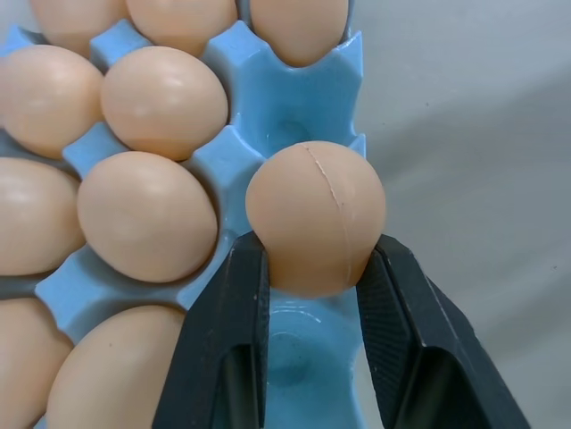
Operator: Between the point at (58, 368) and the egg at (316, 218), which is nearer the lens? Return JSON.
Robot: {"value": "egg at (316, 218)"}
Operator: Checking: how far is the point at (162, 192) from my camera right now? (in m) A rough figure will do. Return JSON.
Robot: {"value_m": 0.10}
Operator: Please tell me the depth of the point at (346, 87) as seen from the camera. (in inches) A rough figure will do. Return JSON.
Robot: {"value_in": 5}
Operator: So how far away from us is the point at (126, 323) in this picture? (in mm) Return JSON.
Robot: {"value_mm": 87}
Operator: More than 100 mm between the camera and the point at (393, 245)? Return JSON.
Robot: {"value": false}
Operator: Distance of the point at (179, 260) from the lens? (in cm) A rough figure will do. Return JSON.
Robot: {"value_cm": 9}
